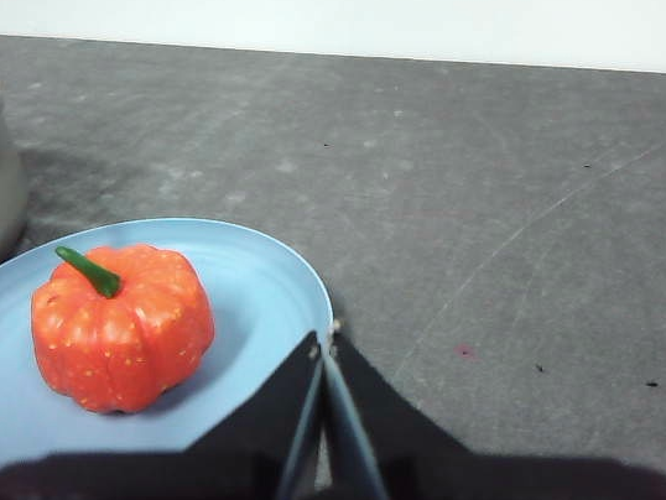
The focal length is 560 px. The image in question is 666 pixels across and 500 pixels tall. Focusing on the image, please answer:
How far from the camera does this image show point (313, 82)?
25.76 inches

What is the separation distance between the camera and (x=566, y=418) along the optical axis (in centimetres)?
26.2

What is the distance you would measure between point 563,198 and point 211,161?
288 mm

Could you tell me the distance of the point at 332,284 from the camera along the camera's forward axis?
34.3 centimetres

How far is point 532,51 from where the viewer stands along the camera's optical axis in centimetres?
69.8

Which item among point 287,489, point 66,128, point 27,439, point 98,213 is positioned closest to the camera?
point 287,489

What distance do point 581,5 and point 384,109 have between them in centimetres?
28.7

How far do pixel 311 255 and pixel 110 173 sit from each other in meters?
0.205

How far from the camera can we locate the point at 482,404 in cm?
26.8

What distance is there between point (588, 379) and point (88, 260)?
0.243 metres

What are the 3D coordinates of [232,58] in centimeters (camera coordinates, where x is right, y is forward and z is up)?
(-13.3, 73.2, 25.3)

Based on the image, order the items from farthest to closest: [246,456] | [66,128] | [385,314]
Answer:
[66,128]
[385,314]
[246,456]

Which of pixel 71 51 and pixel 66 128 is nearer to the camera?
pixel 66 128

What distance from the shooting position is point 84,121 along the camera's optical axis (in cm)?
55.3

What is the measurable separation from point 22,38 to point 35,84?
23.1 centimetres

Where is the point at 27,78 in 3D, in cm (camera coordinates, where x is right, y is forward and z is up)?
(-36.6, 66.3, 20.6)

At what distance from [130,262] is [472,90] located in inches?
18.83

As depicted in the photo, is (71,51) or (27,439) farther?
(71,51)

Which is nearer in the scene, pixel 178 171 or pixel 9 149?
pixel 9 149

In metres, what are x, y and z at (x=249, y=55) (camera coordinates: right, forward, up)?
(-0.113, 0.750, 0.264)

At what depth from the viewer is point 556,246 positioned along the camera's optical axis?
14.73 inches

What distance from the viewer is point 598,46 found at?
2.226 ft

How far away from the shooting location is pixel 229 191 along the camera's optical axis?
0.437m
